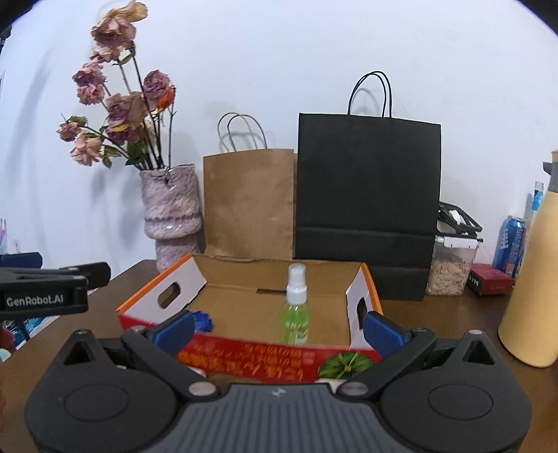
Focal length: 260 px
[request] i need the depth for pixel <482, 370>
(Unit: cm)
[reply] 5.1 cm
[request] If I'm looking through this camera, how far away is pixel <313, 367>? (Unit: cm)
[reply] 25.4 cm
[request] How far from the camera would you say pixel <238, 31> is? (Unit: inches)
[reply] 17.2 in
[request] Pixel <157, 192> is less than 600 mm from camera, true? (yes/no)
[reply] yes
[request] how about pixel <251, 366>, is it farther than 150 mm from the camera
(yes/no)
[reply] yes
